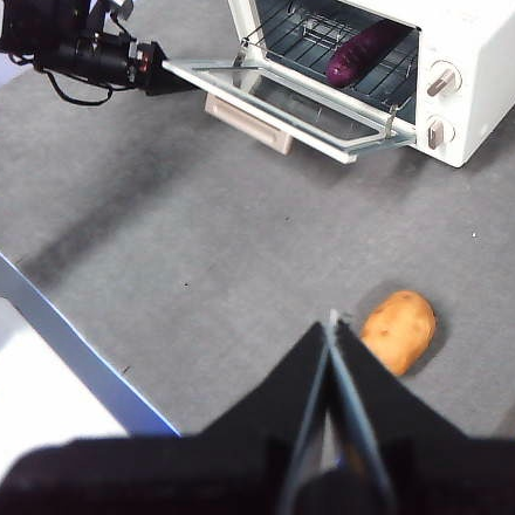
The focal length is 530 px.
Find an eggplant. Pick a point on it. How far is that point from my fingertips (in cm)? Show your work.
Where the fingertips would meet: pixel (330, 334), depth ≈ 13.4 cm
Eggplant: pixel (365, 49), depth ≈ 65.3 cm
Forward = object depth - fingertip depth = 65.3 - 13.4 = 51.9 cm
Right of the fingertips ≈ 4.3 cm
Down from the fingertips ≈ -25.2 cm
Total distance = sqrt(forward^2 + right^2 + down^2) = sqrt(51.9^2 + 4.3^2 + (-25.2)^2) = 57.9 cm
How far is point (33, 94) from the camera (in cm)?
82.6
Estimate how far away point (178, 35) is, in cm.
88.1
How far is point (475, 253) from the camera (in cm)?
60.0
